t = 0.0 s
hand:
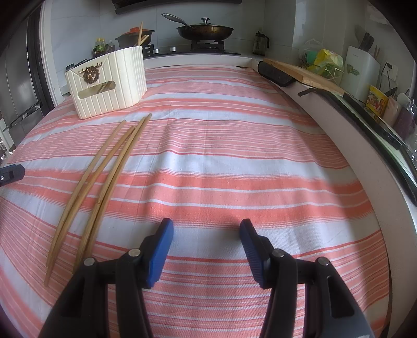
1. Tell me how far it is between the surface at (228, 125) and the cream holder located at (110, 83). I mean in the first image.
9.4 inches.
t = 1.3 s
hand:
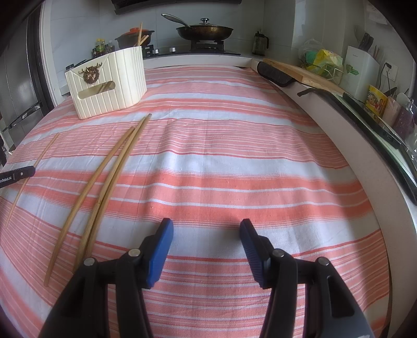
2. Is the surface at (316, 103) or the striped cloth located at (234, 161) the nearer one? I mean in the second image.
The striped cloth located at (234, 161).
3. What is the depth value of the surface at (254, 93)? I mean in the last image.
12.8 inches.
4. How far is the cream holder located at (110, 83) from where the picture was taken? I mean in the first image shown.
8.7 inches.
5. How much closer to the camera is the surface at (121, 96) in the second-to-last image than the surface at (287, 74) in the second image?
1.8 inches.
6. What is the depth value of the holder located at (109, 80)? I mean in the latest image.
8.6 inches.
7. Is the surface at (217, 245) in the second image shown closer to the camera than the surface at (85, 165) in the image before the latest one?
Yes.
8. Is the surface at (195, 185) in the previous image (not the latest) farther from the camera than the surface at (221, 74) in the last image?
No.
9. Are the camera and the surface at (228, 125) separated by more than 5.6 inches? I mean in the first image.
Yes.
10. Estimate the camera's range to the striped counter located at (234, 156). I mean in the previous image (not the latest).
6.9 inches.
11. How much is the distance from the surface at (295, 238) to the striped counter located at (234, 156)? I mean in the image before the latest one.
4.2 inches.
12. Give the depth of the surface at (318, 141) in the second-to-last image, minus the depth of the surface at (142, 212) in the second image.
3.0 inches.
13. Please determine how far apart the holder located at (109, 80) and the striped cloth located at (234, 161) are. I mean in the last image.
10.8 inches.
